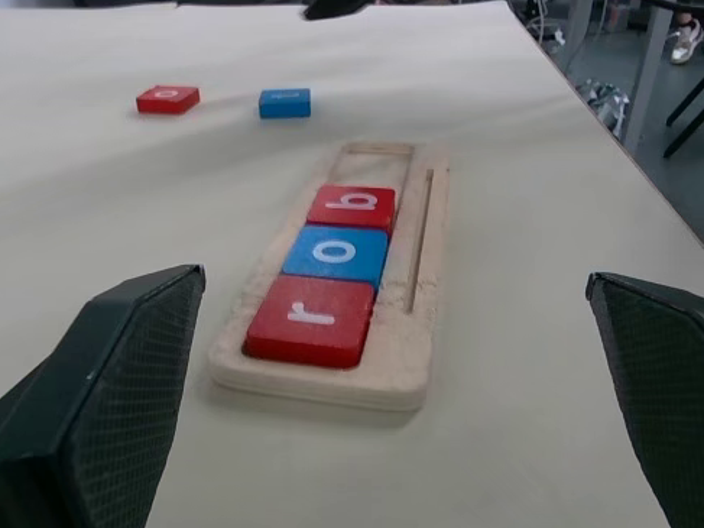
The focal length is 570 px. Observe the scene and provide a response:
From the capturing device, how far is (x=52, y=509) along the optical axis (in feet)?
0.181

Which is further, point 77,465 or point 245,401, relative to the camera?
point 245,401

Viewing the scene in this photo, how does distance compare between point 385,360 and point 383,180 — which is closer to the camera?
point 385,360

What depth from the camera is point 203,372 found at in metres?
0.141

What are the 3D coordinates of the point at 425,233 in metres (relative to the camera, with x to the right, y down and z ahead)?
(0.023, -0.010, 0.185)

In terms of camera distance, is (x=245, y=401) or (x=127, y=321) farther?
(x=245, y=401)

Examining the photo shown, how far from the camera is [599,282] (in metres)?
0.095

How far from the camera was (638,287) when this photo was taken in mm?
83

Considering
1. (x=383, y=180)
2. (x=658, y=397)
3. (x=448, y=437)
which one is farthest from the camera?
(x=383, y=180)

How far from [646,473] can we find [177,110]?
300mm

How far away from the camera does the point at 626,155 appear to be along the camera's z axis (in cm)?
26.9

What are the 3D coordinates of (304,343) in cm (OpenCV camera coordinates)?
(-1.2, 1.9, 13.3)

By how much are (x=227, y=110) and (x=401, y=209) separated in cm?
16.7

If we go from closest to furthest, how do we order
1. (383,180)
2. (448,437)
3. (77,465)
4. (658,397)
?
(77,465) < (658,397) < (448,437) < (383,180)

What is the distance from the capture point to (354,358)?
0.436 feet

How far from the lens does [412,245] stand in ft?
0.589

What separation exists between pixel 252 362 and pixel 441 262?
77 millimetres

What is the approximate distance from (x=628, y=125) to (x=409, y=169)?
1308 millimetres

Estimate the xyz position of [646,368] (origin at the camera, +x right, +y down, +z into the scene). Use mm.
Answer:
(42, 15, 80)

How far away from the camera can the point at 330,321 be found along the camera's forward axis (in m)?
0.140

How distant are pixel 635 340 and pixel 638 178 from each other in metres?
0.189

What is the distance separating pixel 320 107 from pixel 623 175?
0.163 meters

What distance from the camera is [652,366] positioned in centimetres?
7.9
